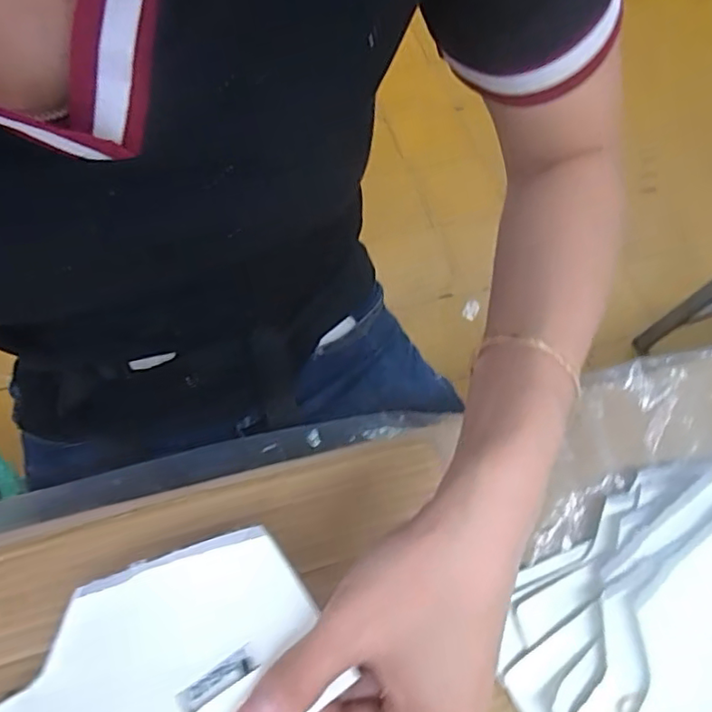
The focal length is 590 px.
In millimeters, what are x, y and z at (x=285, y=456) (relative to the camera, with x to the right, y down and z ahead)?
(-41, 60, 349)

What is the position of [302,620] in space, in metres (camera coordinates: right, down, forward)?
(-0.021, 0.103, 0.224)

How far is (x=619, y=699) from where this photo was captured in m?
0.270

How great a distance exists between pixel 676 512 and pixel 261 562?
229 millimetres

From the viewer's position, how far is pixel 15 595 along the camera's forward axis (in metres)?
0.296

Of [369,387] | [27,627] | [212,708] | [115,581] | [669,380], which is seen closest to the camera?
[212,708]

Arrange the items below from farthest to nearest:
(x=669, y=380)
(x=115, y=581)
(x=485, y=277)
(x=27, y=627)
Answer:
(x=485, y=277) → (x=669, y=380) → (x=27, y=627) → (x=115, y=581)

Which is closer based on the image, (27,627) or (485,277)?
(27,627)

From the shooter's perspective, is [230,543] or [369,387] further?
[369,387]

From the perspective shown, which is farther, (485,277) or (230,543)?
(485,277)

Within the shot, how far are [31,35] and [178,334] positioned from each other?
184 mm

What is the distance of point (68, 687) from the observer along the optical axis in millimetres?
242

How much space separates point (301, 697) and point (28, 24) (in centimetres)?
23.6

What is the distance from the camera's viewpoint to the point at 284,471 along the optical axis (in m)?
0.339

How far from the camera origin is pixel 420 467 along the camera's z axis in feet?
1.102

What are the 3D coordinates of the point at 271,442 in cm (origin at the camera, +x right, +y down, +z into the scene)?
(-5.1, 5.3, 35.5)

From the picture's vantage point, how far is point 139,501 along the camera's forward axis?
0.323 meters

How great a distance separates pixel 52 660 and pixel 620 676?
10.19 inches

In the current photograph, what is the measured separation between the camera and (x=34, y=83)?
0.655 ft

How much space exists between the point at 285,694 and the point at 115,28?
0.751 feet

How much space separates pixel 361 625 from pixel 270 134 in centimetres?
20.1

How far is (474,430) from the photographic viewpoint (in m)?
0.239

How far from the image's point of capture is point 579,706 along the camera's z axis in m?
0.272
